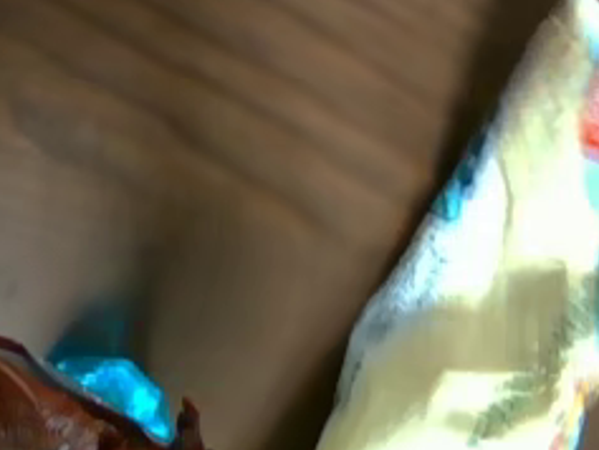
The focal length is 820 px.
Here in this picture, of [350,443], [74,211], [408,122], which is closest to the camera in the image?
[74,211]

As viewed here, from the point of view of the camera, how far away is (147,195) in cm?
22.5

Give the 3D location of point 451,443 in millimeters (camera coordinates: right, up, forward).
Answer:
(40, -60, 241)

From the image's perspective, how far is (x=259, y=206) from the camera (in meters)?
0.245

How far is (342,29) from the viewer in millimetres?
248

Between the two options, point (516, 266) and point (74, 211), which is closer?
point (74, 211)

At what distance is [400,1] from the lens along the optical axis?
257 mm

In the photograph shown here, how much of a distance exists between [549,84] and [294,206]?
76 millimetres

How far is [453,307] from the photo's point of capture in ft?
0.850

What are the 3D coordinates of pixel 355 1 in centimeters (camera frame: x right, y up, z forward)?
(1.5, 6.5, 24.8)

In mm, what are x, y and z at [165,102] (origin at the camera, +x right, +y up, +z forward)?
(-37, 34, 222)

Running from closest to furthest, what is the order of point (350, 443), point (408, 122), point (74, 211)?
1. point (74, 211)
2. point (350, 443)
3. point (408, 122)

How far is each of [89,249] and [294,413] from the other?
0.091 m

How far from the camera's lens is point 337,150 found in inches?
10.07

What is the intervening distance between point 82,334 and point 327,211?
0.084m

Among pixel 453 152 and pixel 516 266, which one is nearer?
pixel 516 266

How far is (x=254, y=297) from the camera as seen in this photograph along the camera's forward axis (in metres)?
0.251

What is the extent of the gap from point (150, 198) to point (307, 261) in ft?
0.187

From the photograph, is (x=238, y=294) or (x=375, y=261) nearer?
(x=238, y=294)

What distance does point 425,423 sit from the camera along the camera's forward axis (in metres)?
0.241

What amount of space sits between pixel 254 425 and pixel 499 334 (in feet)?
0.252

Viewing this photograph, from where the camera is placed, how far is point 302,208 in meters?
0.253

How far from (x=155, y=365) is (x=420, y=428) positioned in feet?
0.247
